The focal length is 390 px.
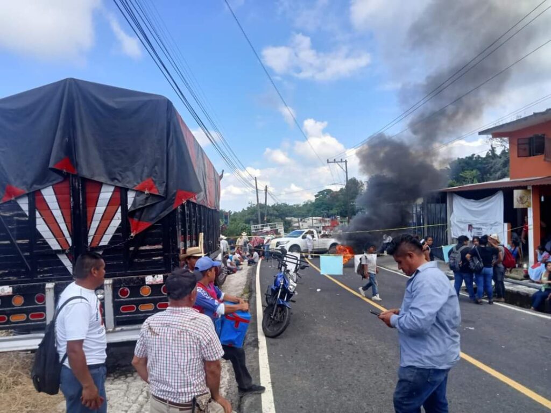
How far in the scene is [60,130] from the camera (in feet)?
15.2

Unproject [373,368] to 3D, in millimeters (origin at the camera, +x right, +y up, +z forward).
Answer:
(1265, -2090, 5016)

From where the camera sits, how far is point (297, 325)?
23.6 ft

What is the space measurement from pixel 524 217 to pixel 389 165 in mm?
10438

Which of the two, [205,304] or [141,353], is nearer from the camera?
[141,353]

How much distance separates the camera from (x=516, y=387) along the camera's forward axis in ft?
14.5

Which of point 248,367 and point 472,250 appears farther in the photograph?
point 472,250

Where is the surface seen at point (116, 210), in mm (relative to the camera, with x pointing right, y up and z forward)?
(-1965, -50, 4812)

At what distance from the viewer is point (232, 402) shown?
426cm

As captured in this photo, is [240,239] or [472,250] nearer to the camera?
[472,250]

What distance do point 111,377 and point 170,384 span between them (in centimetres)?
316

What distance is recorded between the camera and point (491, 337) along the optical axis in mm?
6316

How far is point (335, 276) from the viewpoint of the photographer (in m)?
14.2

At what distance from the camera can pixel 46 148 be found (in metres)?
4.68

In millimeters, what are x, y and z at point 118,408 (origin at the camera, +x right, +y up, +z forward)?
(-1623, -2084, 4016)

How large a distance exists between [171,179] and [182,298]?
2869 millimetres

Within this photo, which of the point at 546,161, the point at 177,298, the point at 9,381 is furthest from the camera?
the point at 546,161

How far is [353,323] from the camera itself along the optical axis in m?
7.26

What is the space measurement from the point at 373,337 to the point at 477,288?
4.02 meters

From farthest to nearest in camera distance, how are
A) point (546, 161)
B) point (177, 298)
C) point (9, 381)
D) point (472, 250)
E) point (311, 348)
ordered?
1. point (546, 161)
2. point (472, 250)
3. point (311, 348)
4. point (9, 381)
5. point (177, 298)

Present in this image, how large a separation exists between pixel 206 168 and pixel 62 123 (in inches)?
193

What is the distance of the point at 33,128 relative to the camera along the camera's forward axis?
4703mm

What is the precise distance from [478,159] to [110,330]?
39.4 meters
